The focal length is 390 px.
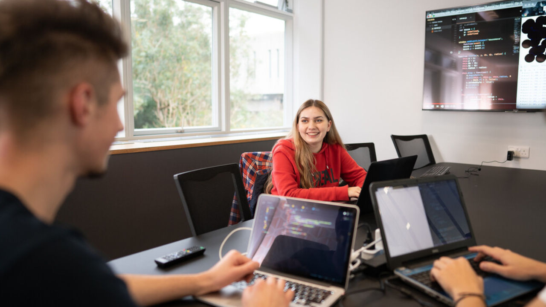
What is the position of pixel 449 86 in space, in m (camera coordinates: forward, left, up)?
(3.52, -1.62, 0.61)

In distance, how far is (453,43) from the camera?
346 cm

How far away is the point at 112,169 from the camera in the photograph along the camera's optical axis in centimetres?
271

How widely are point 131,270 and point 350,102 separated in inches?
138

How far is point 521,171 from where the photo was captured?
9.33ft

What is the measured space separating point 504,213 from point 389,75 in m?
2.48

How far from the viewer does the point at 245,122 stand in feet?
13.8

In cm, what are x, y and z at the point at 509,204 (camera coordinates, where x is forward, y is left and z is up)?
(187, -115, -25)

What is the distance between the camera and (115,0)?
2996mm

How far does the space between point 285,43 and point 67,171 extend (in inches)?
170

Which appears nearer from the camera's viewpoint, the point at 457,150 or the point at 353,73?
the point at 457,150

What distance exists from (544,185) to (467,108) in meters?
1.26

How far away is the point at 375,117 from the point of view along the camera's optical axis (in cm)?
410

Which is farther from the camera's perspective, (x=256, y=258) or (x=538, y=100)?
(x=538, y=100)

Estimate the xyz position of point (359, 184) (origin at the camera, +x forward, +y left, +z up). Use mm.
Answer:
(2385, -535, -194)

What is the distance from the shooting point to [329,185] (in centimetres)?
231

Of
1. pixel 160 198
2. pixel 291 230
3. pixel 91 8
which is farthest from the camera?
pixel 160 198

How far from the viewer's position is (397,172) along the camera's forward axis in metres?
1.70

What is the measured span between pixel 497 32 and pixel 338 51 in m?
1.59

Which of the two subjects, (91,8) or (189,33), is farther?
(189,33)

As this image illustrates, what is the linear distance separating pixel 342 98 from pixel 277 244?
3.44 m

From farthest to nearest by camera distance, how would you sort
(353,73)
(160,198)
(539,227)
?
1. (353,73)
2. (160,198)
3. (539,227)

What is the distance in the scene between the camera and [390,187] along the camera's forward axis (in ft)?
3.67
